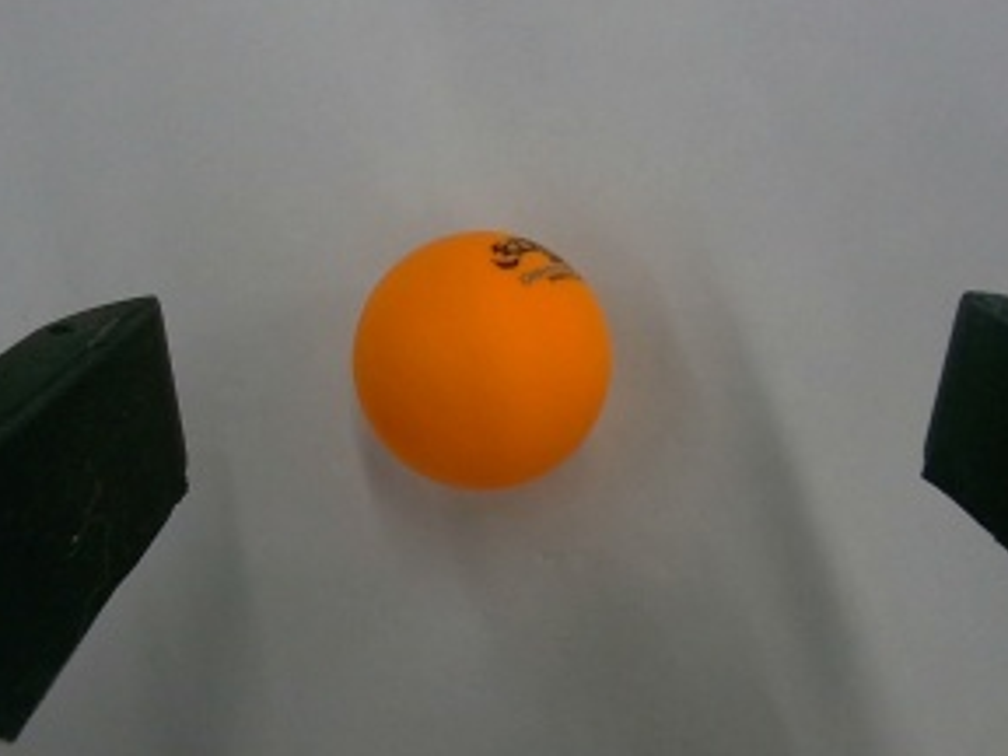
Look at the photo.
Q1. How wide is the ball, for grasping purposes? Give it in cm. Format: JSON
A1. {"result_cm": 3.8}

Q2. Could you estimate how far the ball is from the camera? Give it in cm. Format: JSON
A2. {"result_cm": 10.4}

